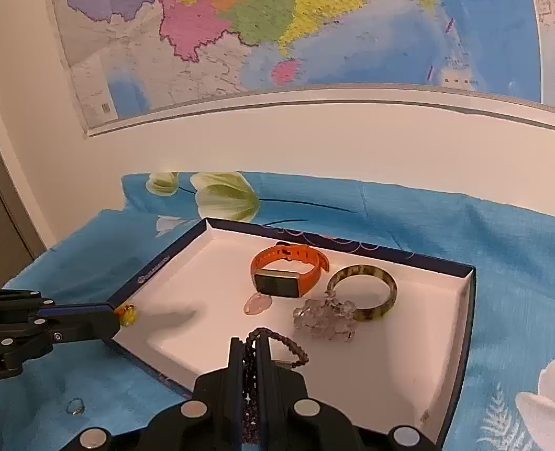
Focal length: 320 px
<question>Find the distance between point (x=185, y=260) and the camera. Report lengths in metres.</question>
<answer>Roughly 0.350 m.</answer>
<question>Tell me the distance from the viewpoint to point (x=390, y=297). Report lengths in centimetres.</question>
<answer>Roughly 24.9 cm.</answer>
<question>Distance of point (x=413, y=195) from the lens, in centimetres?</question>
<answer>Roughly 32.6 cm.</answer>
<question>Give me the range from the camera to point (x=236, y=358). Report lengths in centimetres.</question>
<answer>Roughly 9.7 cm.</answer>
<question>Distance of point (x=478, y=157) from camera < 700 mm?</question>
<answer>Yes.</answer>
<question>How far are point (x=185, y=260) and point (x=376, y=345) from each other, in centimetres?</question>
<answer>Roughly 22.7 cm.</answer>
